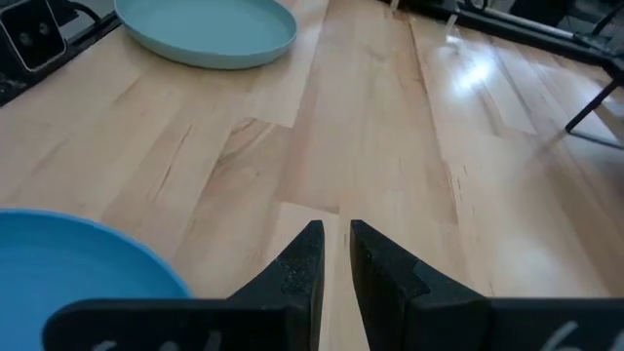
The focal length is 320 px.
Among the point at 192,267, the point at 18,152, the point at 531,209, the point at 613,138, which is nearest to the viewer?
the point at 192,267

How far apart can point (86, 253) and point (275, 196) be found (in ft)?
0.357

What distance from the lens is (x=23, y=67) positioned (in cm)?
21.9

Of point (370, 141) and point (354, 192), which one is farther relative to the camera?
point (370, 141)

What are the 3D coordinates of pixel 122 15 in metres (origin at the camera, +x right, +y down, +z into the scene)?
(-0.177, -0.153, 0.294)

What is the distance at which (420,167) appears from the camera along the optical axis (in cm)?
27.2

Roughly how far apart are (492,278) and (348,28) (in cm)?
36.2

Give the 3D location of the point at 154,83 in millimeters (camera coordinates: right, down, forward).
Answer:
(-132, -80, 265)

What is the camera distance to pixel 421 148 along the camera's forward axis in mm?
290

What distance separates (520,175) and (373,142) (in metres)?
0.147

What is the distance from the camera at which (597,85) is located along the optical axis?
51.9 cm

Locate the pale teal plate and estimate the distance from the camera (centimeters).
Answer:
(207, 29), 34.3 centimeters

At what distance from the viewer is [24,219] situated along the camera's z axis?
139mm

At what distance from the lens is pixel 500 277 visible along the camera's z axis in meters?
0.213

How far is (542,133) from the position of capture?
36.7 centimetres

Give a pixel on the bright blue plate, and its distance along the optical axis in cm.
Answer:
(78,253), 14.5 cm

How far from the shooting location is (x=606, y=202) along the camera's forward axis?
0.302 meters

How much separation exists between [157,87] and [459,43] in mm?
460

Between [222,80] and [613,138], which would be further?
[613,138]
